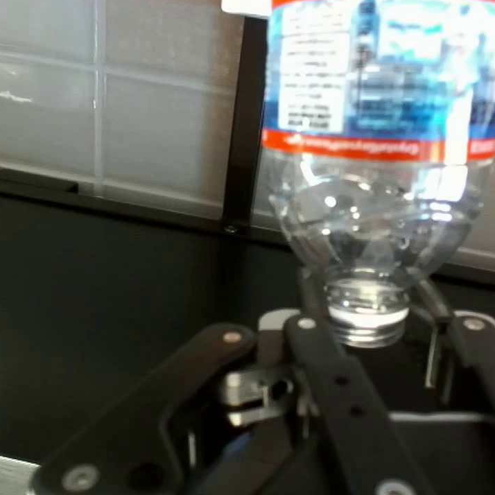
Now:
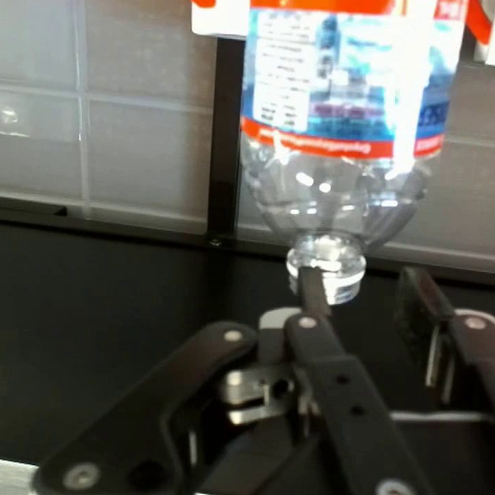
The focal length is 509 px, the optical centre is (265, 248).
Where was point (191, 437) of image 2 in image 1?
on the gripper
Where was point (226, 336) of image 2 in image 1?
on the gripper
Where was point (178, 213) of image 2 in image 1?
[194, 196]
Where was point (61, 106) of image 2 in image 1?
[76, 78]
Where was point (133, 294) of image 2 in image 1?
[147, 282]
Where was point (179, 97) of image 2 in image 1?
[201, 76]
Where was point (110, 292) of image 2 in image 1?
[124, 279]
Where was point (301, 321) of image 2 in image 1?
on the gripper
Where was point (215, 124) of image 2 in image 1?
[237, 107]
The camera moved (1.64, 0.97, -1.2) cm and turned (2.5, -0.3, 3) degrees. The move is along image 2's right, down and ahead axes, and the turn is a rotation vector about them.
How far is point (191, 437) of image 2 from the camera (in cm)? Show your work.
In image 1: it moves with the camera, so can't triangulate
Depth: about 10.1 cm
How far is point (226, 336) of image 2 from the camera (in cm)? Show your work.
In image 1: it moves with the camera, so can't triangulate
Depth: about 11.9 cm
